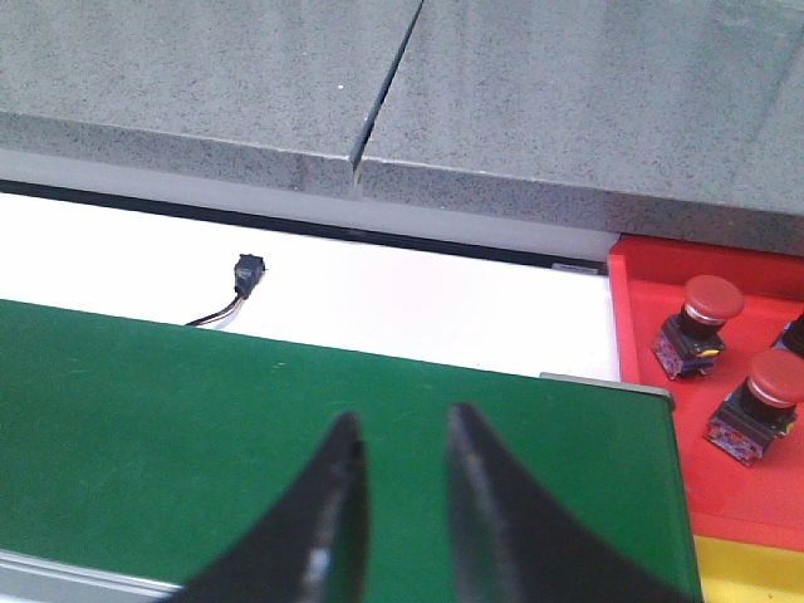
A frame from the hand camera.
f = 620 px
- which way to nudge the arm for the red tray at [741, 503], left or right
= right
- which way to nudge the arm for the red button at [712, 295], left or right
= right
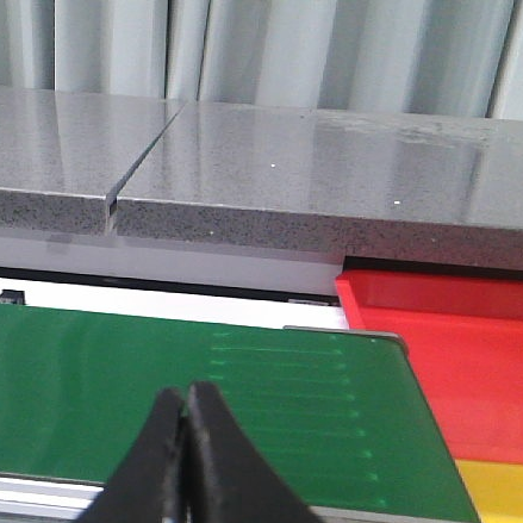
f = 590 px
- which way to nudge the arm for the green conveyor belt, left or right
= left
- which way to nudge the arm for the yellow tray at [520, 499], left or right
= right
